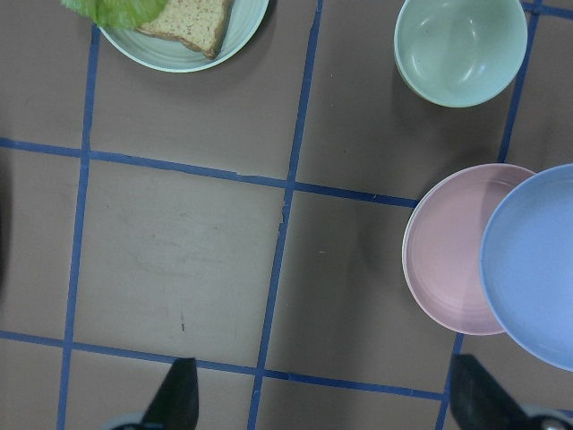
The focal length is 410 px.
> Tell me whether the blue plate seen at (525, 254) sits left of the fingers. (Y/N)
N
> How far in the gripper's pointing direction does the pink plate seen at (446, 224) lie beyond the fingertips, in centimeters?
33.6 cm from the fingertips.
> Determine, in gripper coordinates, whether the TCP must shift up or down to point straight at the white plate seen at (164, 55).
Go up.
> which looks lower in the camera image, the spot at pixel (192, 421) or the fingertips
In the camera image, the spot at pixel (192, 421) appears lower than the fingertips.
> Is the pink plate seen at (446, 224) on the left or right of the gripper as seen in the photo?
Right, as far as I can tell.
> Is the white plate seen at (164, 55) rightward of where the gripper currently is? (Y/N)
N
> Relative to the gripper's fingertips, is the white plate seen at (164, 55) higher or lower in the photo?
The white plate seen at (164, 55) is higher in the photo.
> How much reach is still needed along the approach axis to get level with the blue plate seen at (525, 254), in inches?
Still 11.6 in.
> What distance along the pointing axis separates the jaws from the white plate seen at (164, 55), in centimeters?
Roughly 32.5 cm ahead of the tips.
